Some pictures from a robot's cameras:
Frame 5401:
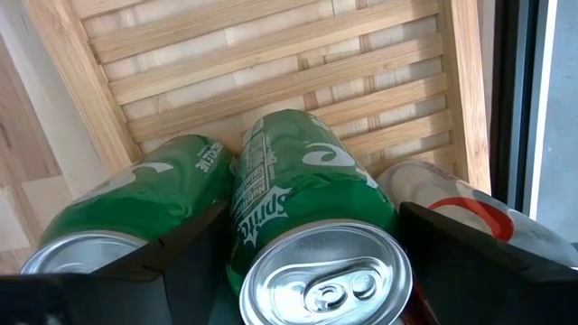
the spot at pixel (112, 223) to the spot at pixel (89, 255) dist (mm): 11
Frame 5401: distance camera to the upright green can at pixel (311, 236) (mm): 81
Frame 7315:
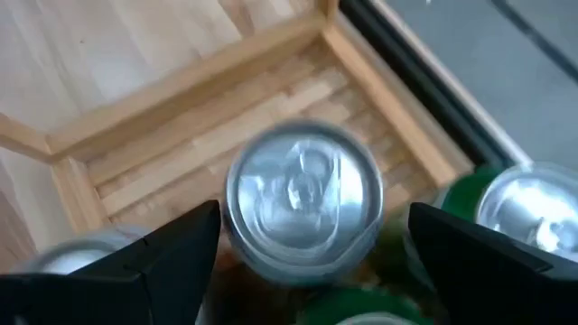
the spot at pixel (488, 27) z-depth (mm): 1328
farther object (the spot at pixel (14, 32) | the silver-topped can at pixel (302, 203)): spot at pixel (14, 32)
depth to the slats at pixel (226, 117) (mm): 240
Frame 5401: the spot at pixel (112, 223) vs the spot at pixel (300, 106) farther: spot at pixel (300, 106)
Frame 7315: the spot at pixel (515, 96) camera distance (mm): 1228
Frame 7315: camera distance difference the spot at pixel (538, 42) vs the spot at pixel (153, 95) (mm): 1097
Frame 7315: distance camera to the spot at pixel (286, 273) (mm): 97
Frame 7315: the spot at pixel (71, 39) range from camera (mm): 260
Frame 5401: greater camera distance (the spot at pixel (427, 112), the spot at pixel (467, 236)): spot at pixel (427, 112)
